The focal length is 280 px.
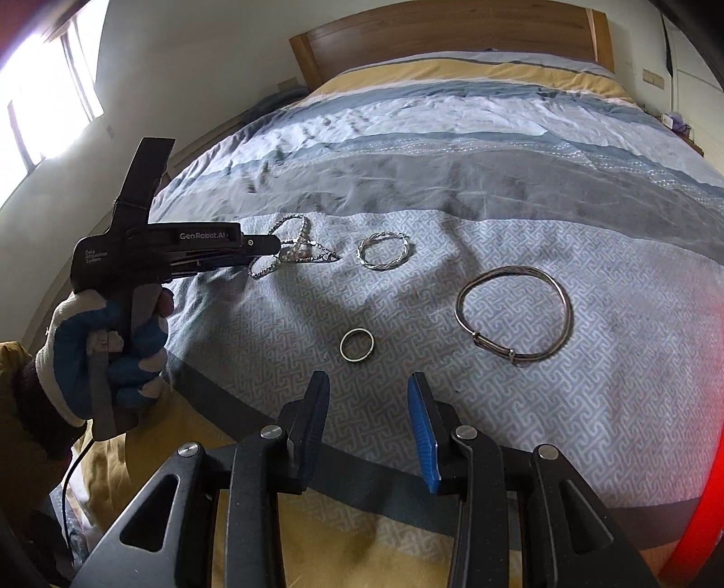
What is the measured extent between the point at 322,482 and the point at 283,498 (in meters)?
0.023

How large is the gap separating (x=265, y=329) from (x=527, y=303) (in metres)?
0.168

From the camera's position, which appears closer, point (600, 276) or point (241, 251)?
point (600, 276)

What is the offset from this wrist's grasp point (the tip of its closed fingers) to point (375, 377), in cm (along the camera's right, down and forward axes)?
(0.3, 0.0, 1.4)

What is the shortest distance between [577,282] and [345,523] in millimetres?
184

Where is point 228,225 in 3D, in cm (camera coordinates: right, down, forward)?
(-9.4, -5.6, 16.5)

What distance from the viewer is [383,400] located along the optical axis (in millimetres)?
134

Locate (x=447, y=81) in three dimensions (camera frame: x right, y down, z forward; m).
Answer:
(0.279, -0.802, 0.714)

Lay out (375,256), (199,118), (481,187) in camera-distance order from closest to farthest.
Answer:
(375,256)
(481,187)
(199,118)

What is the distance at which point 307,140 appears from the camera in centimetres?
50.2

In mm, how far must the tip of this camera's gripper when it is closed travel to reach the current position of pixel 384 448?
32

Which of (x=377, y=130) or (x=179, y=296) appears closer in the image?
(x=179, y=296)

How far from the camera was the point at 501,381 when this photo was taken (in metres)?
0.120

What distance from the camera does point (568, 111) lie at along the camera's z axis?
1.215 feet

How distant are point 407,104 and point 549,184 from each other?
1.687ft

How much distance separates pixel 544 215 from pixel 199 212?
0.510 meters

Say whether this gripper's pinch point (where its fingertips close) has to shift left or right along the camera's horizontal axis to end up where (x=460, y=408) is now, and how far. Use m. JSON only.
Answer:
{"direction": "right", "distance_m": 0.042}

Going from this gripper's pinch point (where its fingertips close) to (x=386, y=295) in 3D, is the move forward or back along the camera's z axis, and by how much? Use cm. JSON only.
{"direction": "forward", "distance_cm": 4.5}

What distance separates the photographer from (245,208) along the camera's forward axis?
1.087ft

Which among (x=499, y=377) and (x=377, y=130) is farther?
(x=377, y=130)

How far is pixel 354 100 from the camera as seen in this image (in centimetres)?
76.1

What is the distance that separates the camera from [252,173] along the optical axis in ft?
1.494

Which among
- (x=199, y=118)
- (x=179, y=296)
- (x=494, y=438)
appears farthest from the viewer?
(x=199, y=118)

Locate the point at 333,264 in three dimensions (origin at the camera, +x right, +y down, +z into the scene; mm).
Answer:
(-26, -33, 207)

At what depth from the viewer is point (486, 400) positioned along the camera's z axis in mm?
117

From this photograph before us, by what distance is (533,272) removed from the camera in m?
0.153

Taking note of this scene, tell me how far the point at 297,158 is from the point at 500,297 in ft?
1.382
